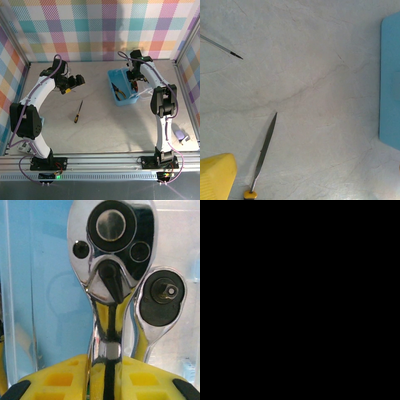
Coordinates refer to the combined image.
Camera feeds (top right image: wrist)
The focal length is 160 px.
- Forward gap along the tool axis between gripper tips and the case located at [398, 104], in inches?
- Around 7.3 inches forward.
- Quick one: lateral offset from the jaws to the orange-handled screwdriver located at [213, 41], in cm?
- For the orange-handled screwdriver located at [213, 41]: 11.8 centimetres left.
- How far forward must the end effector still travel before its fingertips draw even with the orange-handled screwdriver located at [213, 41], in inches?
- I'd say 5.0 inches.
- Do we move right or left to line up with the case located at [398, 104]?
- The answer is right.
